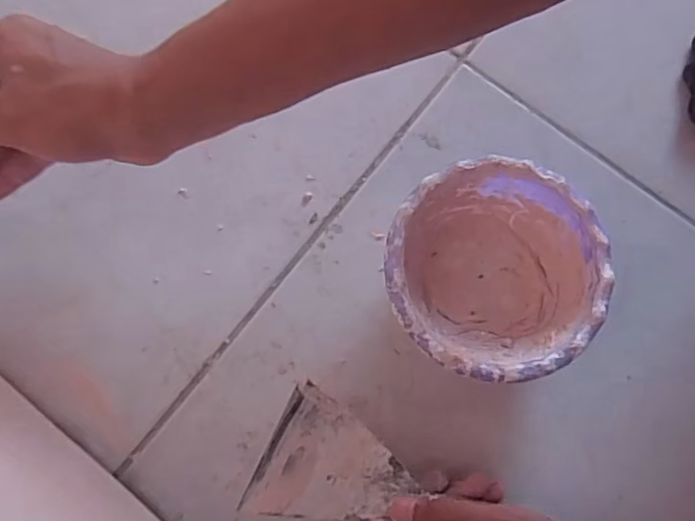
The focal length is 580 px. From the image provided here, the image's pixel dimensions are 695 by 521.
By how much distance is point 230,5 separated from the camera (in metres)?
0.268

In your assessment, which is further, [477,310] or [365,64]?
[477,310]

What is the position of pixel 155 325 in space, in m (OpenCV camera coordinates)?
(-0.124, 0.042, 0.389)

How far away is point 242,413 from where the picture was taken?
379mm

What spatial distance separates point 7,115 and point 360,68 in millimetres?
170

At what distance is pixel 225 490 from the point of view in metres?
0.371

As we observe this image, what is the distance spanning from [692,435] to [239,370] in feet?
0.956

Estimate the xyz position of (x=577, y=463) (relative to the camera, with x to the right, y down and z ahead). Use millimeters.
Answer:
(143, 125, 364)

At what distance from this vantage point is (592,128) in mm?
404

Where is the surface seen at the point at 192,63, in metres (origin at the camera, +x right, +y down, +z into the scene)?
(-0.072, -0.093, 0.274)

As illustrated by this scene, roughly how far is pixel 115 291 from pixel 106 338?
0.031 m

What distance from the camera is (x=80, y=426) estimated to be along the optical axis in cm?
38.2

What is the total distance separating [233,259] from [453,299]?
14.8 cm

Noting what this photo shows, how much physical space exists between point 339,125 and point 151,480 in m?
0.260

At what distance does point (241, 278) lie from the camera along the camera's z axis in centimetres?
39.2

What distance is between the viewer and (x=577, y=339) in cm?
32.5

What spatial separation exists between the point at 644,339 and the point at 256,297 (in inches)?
10.12

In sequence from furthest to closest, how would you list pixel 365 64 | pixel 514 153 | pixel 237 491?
pixel 514 153, pixel 237 491, pixel 365 64

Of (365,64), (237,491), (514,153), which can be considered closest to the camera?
(365,64)

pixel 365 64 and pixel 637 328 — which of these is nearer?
pixel 365 64

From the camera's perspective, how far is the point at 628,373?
37.5 cm

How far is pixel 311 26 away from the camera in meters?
0.263
